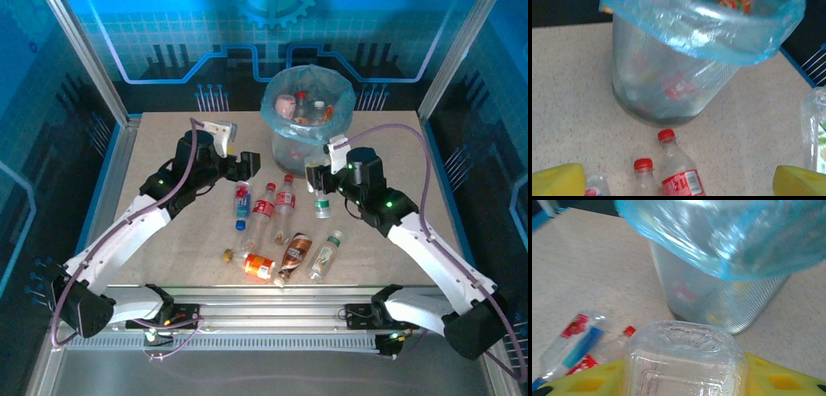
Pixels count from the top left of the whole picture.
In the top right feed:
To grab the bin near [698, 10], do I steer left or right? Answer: Right.
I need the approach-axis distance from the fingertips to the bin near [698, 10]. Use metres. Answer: 0.154 m.
